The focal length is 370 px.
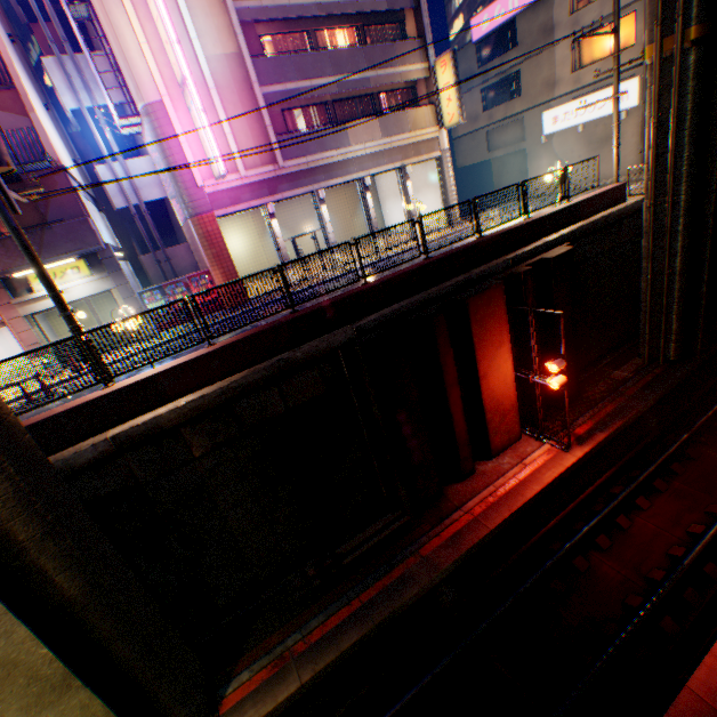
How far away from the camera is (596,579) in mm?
9619

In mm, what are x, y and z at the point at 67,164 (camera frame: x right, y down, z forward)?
(-12516, -8328, 15788)

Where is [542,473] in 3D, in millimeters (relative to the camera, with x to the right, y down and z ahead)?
(5897, 3675, 11662)

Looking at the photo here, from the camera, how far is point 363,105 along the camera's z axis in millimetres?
20834

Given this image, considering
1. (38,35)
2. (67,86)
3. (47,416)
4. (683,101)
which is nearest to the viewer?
(47,416)

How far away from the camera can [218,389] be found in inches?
332

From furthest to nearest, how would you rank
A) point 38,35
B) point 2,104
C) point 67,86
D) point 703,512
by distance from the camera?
point 38,35, point 67,86, point 2,104, point 703,512

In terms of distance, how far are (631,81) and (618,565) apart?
84.5 ft

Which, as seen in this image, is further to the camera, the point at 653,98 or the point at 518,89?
the point at 518,89

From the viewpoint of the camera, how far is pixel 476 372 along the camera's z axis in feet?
37.7

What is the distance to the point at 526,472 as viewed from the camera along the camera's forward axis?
1188cm

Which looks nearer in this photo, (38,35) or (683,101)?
(683,101)

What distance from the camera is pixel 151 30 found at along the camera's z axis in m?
14.7

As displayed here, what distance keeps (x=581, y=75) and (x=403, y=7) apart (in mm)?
12481

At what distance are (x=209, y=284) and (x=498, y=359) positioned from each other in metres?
14.3

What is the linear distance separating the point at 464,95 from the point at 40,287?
108 feet

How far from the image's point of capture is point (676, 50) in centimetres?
1083

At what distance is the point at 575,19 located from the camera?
22.1 m

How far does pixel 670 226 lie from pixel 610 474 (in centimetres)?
894

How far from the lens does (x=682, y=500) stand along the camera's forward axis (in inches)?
429

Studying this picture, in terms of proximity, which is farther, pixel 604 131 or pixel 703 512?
pixel 604 131

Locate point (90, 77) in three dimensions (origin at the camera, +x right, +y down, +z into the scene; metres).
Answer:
(-13.00, -13.65, 17.78)

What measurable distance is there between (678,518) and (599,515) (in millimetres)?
2072
